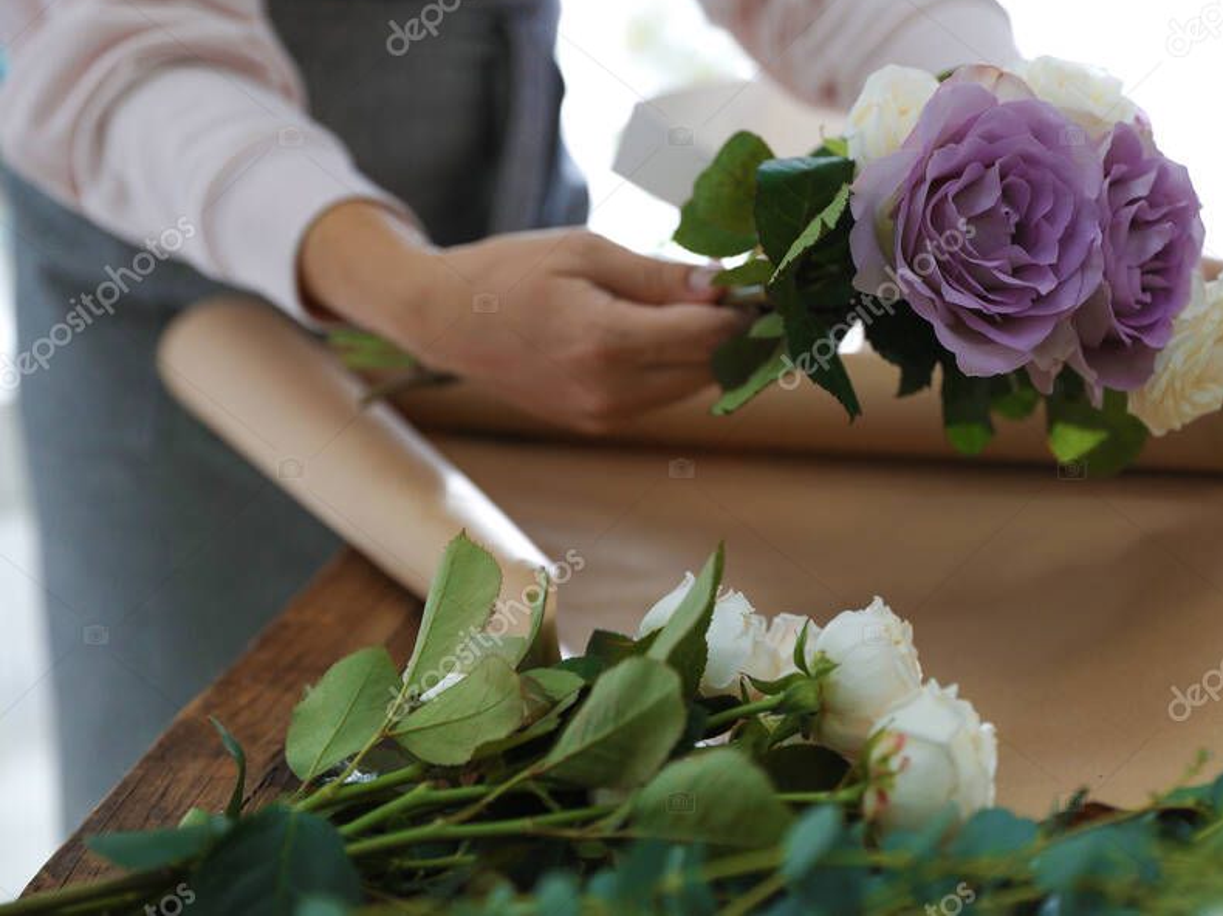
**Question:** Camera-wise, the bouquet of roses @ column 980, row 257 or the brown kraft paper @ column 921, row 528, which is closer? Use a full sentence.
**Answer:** Depth-wise, of the bouquet of roses @ column 980, row 257 and the brown kraft paper @ column 921, row 528, the nearer is the bouquet of roses.

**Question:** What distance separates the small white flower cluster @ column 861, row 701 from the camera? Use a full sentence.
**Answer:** The depth of the small white flower cluster @ column 861, row 701 is 673 mm.

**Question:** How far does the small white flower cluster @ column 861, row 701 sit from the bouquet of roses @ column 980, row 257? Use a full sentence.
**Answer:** Taking depth into account, the bouquet of roses @ column 980, row 257 and the small white flower cluster @ column 861, row 701 are 208 mm apart.

